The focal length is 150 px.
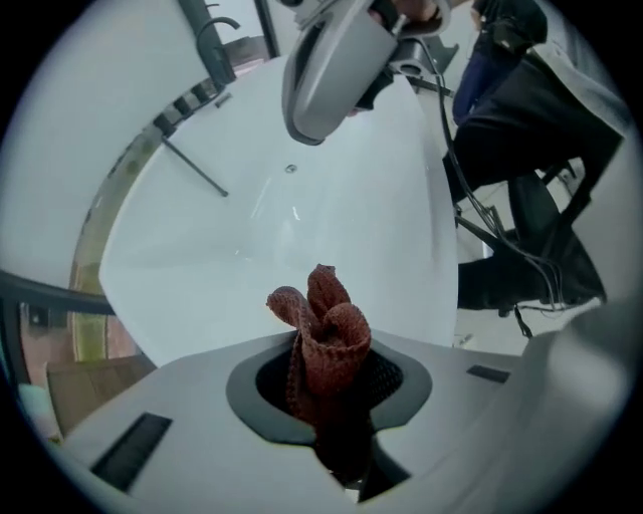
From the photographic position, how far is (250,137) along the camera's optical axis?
55.4 cm

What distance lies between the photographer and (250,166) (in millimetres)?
600

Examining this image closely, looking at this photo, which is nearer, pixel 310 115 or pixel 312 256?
pixel 310 115

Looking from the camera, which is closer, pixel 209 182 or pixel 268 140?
pixel 209 182

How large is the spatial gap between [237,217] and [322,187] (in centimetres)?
40.3

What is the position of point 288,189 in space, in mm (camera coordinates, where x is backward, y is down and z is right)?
(-694, -318, -165)

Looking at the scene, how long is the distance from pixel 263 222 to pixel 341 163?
494 mm

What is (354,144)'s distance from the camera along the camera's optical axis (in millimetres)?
746

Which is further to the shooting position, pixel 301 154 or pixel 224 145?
pixel 301 154

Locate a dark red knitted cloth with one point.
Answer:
(324, 341)

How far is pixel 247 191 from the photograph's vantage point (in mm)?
610

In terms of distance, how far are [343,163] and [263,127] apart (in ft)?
1.479

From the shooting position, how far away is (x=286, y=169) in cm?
72.7

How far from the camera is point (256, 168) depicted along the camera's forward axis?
2.085ft

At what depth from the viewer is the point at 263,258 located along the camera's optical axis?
1.873ft

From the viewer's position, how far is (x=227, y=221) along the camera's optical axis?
54.1 centimetres

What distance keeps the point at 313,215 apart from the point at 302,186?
180 millimetres

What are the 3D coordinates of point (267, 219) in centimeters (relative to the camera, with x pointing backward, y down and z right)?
(-64.8, -15.8, -24.7)
